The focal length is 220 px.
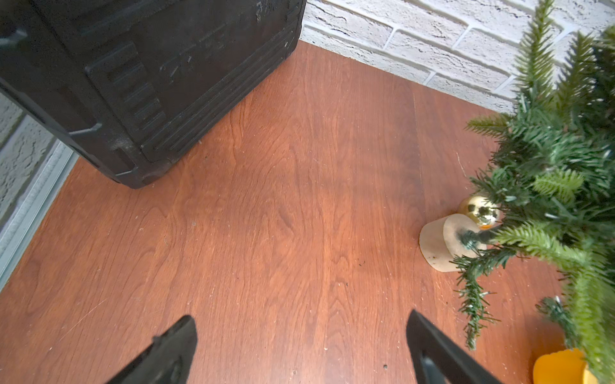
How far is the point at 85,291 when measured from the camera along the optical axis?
226 millimetres

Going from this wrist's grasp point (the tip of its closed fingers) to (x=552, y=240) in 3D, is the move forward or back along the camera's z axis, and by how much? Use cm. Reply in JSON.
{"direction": "forward", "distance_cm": 5.6}

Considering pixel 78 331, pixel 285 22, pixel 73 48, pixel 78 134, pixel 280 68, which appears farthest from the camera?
pixel 280 68

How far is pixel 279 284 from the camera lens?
273mm

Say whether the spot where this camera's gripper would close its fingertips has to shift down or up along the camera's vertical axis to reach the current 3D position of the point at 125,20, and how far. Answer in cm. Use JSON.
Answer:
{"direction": "up", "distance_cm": 15.9}

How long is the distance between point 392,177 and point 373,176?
3.7 cm

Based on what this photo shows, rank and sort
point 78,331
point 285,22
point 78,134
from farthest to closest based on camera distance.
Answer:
point 285,22, point 78,331, point 78,134

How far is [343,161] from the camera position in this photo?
360mm

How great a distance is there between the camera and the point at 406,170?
0.387 m

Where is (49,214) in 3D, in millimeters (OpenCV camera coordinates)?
(-285, 18, 241)

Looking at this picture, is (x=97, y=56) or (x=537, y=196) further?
(x=537, y=196)

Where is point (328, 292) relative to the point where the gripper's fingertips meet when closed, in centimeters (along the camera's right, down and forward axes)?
(3.3, 6.8, 18.9)

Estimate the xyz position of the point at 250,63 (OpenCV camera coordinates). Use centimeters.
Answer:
(-7.1, -17.0, 29.2)

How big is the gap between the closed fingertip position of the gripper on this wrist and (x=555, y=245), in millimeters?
188

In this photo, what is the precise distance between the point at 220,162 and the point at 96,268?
0.176m

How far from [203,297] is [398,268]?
267mm

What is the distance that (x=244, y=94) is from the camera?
32.5 cm

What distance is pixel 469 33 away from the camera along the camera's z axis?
1.364 ft

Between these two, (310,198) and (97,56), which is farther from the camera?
(310,198)

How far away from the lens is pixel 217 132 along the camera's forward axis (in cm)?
32.0

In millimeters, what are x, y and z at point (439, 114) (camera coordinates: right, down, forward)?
(294, -166, 463)

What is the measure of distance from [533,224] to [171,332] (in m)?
0.257

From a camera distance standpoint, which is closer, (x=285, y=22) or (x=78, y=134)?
(x=78, y=134)

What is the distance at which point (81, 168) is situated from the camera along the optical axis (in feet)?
0.863

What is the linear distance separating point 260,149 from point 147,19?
190 mm

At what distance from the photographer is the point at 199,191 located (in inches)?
11.29

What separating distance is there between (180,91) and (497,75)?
0.635 m
